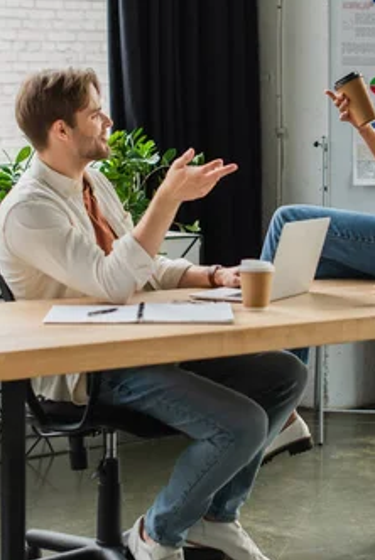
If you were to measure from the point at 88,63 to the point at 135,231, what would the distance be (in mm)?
2766

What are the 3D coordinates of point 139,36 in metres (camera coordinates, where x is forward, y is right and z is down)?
(5.21, -0.19, -0.96)

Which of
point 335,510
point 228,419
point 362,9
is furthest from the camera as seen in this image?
point 362,9

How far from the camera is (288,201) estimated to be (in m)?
5.44

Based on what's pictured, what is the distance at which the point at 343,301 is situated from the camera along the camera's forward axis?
9.97 feet

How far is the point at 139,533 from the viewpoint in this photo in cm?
315

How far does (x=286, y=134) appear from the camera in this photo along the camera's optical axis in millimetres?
5420

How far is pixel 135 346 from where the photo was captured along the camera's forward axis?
8.05 feet

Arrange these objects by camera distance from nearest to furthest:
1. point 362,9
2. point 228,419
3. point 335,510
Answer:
point 228,419 → point 335,510 → point 362,9

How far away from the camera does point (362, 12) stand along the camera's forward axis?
5.12 meters

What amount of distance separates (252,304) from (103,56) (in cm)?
288

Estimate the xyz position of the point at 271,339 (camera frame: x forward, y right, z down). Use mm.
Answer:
(2643, 166, 119)

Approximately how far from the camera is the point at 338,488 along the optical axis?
4.16 meters

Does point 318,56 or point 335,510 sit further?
point 318,56

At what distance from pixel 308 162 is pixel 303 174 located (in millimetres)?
54

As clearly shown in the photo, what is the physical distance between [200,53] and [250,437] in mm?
2765

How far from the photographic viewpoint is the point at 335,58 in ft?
16.8

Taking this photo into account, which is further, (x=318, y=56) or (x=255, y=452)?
(x=318, y=56)

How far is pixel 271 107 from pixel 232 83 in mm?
201

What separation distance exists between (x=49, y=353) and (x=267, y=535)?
152cm

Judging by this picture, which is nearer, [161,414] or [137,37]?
[161,414]

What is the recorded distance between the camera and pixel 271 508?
393 cm

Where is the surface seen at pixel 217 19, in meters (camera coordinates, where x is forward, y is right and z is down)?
(5.33, 0.12, -1.05)
